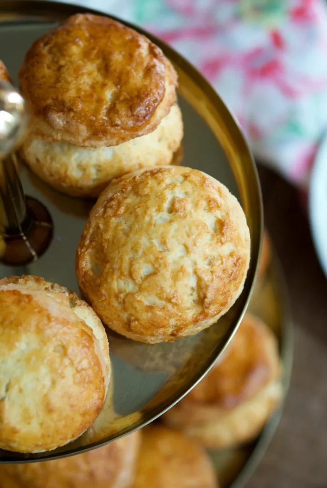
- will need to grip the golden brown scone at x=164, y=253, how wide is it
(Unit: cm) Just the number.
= 6.4
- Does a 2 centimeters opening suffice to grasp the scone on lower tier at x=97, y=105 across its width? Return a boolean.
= False
